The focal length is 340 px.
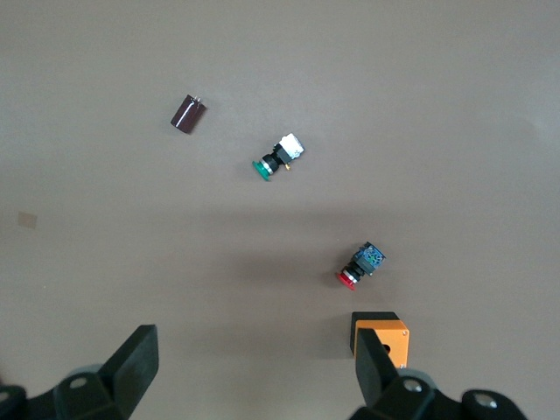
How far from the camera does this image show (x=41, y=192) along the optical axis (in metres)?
0.543

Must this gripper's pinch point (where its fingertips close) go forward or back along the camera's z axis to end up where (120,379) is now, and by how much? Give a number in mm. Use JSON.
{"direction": "back", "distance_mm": 48}

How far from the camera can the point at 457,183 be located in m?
0.553

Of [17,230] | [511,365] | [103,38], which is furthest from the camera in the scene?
[511,365]

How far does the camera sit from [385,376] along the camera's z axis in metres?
0.114

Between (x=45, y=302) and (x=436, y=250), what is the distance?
671 millimetres

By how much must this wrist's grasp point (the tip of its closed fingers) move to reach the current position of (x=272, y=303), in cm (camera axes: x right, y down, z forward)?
(-0.6, 9.8, 41.7)

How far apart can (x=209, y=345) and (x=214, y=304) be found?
0.078 meters

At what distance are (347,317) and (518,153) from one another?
391 millimetres

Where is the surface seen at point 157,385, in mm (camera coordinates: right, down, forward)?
(-223, 313, 603)

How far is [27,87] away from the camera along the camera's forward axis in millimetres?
517

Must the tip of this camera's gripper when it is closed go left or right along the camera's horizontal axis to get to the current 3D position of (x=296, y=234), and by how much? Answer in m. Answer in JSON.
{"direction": "right", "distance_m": 0.034}

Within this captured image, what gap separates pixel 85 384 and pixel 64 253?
1.792 ft

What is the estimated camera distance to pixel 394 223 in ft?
1.843

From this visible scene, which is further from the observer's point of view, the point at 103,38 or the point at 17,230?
the point at 17,230

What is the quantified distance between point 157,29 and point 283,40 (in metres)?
0.192

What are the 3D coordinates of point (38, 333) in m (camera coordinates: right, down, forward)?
(-0.423, 0.213, 0.583)

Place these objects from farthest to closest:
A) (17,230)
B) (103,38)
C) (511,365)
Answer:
(511,365), (17,230), (103,38)

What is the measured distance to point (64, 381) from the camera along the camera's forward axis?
0.106 meters

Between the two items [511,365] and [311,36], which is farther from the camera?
[511,365]

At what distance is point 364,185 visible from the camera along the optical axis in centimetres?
55.1

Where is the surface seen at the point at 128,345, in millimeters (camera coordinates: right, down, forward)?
(-60, 52, 130)

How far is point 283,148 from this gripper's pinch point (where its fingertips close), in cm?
38.1

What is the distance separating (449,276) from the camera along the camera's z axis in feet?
1.898

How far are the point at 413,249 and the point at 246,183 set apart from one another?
301mm

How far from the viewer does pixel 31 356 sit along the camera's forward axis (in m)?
0.590
